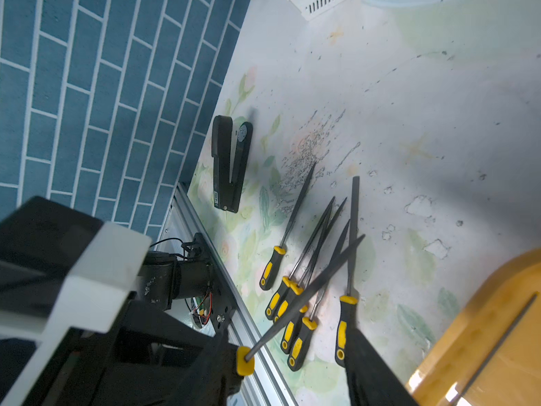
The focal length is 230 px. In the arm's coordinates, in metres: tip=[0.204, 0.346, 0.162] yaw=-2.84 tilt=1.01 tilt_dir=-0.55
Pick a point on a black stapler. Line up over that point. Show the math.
Black stapler: pixel (228, 181)
Going straight down, the gripper lands at: (412, 301)
Error right in the picture ≈ -0.261 m
Error up in the picture ≈ 0.157 m
Picture right, in the arm's axes = (cos(yaw), sin(yaw)) = (cos(-2.84), sin(-2.84)) = (-0.955, -0.297)
Picture up, in the arm's axes = (-sin(yaw), cos(yaw)) = (0.297, -0.955)
Move = error right × picture right + error up × picture up = -0.261 × (-0.955, -0.297) + 0.157 × (0.297, -0.955) = (0.296, -0.072) m
Goal = tip + move = (0.204, 0.346) + (0.296, -0.072) = (0.500, 0.274) m
Length of the move = √(0.296² + (-0.072)²) = 0.305 m
Lined up before moving (within 0.02 m)? 0.305 ≥ 0.02, so no
